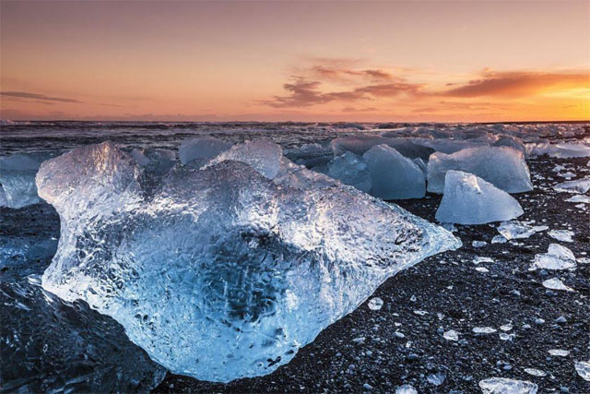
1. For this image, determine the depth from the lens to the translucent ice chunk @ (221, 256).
The translucent ice chunk @ (221, 256) sits about 42.6 inches away.
